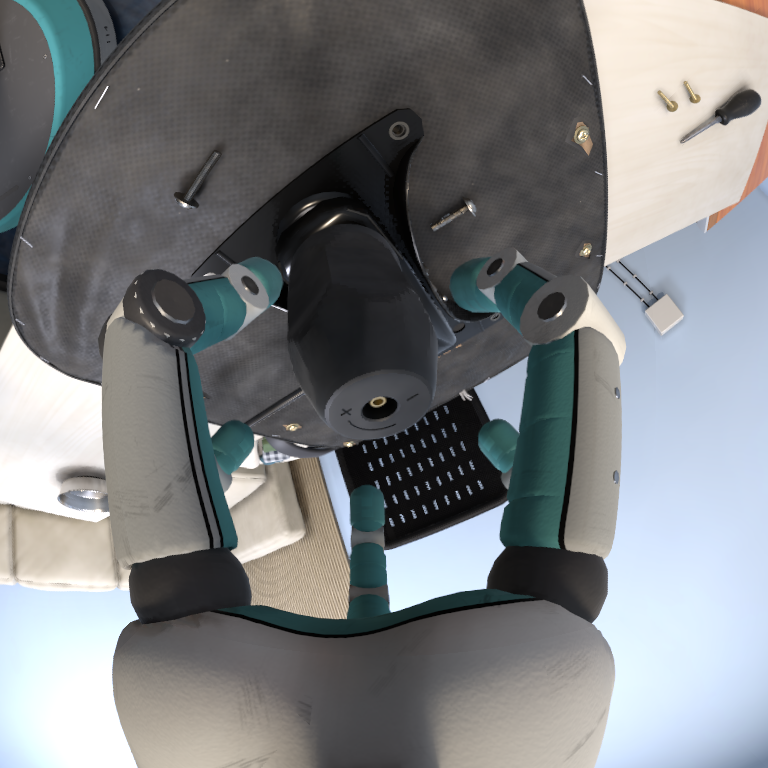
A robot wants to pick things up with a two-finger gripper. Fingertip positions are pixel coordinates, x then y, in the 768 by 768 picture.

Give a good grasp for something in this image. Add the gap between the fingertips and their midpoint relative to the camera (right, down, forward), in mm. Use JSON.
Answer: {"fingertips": [[444, 201], [461, 218]], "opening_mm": 23, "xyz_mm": [51, -127, 227]}

